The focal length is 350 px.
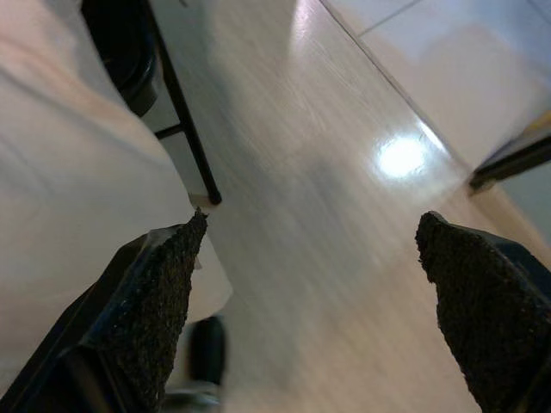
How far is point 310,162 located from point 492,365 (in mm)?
661

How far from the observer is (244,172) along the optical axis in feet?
2.318

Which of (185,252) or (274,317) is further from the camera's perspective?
(274,317)

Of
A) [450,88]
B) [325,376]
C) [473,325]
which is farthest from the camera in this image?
[450,88]

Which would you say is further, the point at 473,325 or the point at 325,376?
the point at 325,376

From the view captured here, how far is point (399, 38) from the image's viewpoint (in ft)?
2.819

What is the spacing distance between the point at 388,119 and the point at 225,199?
40.7 centimetres

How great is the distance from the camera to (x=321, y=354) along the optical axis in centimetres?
62.5

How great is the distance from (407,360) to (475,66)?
0.715 meters

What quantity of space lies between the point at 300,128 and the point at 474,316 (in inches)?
27.19

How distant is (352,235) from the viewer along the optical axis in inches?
27.04

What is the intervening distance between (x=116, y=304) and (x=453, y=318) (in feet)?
0.250

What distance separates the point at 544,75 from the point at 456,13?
0.892 feet

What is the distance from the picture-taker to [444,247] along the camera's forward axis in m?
0.092

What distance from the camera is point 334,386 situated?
24.13 inches

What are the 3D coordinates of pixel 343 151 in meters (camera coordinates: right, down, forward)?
(0.143, -0.105, 0.737)

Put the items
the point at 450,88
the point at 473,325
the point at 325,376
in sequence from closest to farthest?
the point at 473,325 → the point at 325,376 → the point at 450,88

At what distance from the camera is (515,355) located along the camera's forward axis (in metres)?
0.064

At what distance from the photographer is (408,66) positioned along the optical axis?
833 millimetres

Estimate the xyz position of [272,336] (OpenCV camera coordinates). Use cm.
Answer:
(-0.6, 24.5, 62.2)

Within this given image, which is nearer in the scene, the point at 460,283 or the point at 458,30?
the point at 460,283

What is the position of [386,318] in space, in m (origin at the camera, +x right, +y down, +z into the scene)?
(0.207, 0.220, 0.643)

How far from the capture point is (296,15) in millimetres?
849
